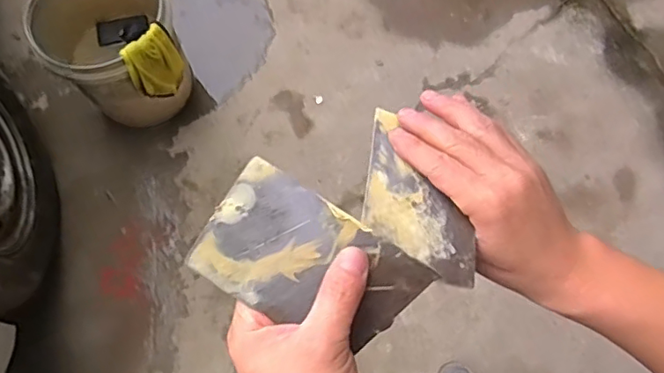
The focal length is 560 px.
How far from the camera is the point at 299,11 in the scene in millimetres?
1652

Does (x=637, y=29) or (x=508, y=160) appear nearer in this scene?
(x=508, y=160)

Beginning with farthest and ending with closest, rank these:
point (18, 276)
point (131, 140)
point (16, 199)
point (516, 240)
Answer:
point (131, 140)
point (16, 199)
point (18, 276)
point (516, 240)

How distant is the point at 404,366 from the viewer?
1.344 metres

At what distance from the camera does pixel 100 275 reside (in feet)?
4.530

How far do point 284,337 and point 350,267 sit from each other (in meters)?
0.051

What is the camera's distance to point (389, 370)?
1.341 metres

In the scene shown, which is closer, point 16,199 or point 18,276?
point 18,276

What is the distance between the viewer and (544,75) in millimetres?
1573

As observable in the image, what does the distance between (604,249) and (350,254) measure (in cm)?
17.3

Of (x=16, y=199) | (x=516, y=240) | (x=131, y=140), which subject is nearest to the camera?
(x=516, y=240)

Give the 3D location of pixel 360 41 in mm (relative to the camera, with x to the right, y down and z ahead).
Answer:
(87, -433, 1624)

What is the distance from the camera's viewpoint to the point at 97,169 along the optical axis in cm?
149.4

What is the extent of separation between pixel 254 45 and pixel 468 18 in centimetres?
65.5

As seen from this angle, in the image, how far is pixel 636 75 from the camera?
1567 millimetres

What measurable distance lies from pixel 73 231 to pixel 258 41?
0.731m

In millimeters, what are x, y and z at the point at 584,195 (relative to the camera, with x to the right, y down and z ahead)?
(685, 22, 1486)

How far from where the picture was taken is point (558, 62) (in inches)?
62.60

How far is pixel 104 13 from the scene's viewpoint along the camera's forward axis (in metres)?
1.393

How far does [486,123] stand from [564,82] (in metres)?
1.360

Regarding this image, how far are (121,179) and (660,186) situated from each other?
1.433m

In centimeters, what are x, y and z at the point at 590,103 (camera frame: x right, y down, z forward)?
(73.1, -23.7, 153.2)

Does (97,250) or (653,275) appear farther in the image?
(97,250)
